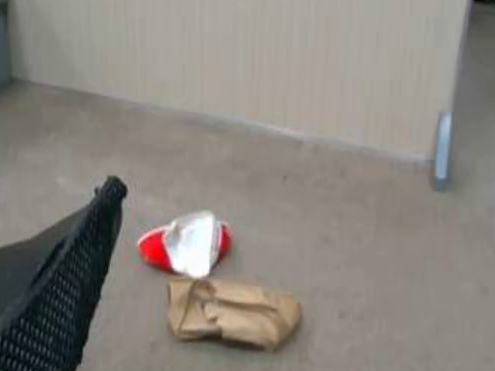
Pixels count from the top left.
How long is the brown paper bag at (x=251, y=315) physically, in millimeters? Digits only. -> 191
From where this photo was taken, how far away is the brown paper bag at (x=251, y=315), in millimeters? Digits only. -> 695
